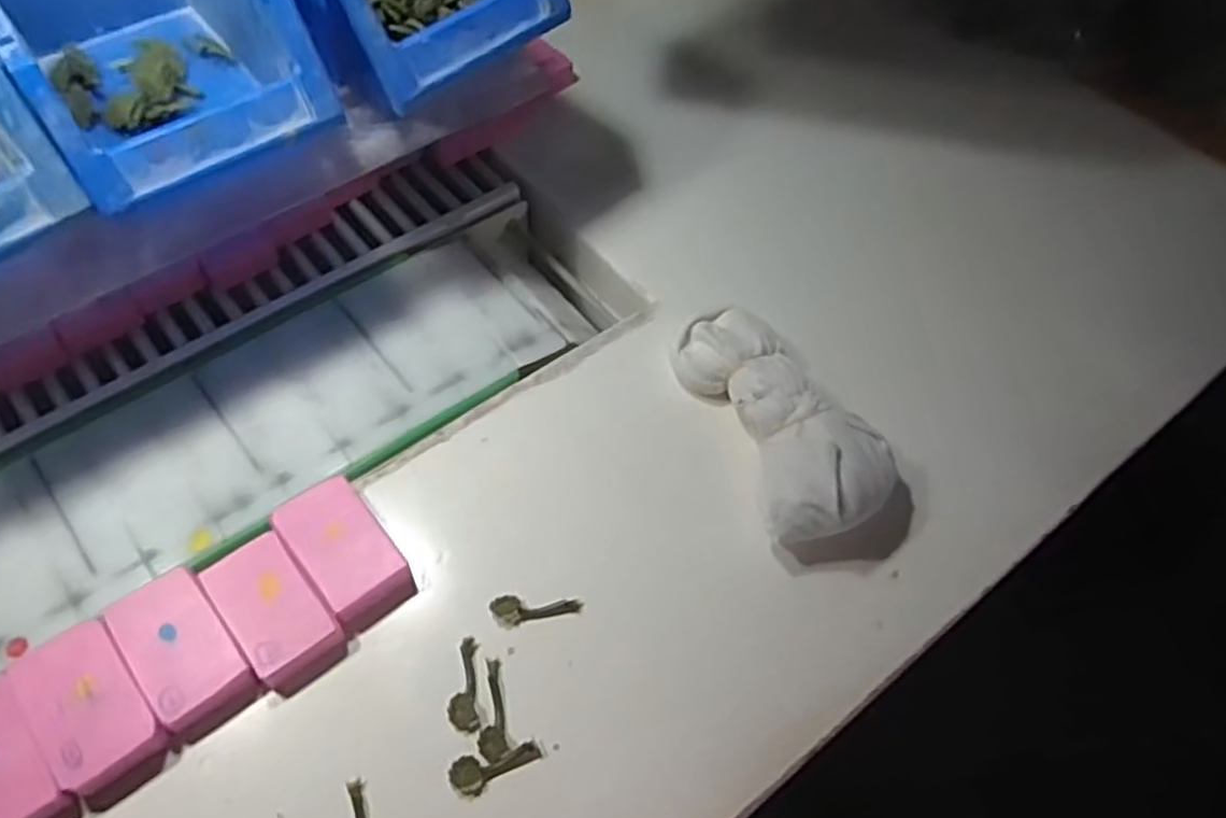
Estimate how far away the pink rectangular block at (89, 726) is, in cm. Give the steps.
Opposite edges: (46, 642), (133, 789)
Physical span ≈ 8.0 cm
Span in the image = √((133 − 46)² + (789 − 642)²) = 171 px
Focal length ≈ 800 px
Distance from the camera = focal length × physical span / span in the image = 800 × 8.0 / 171 = 37.4 cm
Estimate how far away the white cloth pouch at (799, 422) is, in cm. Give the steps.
Opposite edges: (721, 310), (859, 542)
Physical span ≈ 15.3 cm
Span in the image = √((859 − 721)² + (542 − 310)²) = 270 px
Distance from the camera = focal length × physical span / span in the image = 800 × 15.3 / 270 = 45.3 cm
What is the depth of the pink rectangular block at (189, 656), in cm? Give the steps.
Opposite edges: (140, 587), (221, 723)
Physical span ≈ 7.7 cm
Span in the image = √((221 − 140)² + (723 − 587)²) = 158 px
Distance from the camera = focal length × physical span / span in the image = 800 × 7.7 / 158 = 39.0 cm
